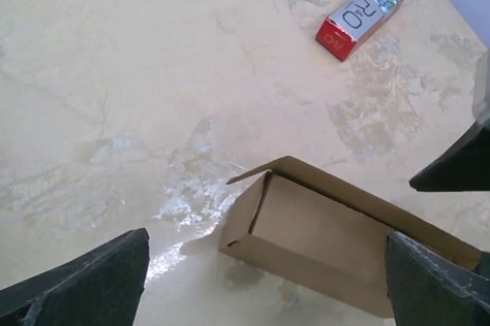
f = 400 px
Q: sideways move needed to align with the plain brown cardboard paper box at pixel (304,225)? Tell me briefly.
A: Close to 2.2 cm right.
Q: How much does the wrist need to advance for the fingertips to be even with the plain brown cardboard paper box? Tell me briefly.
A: Approx. 8.6 cm.
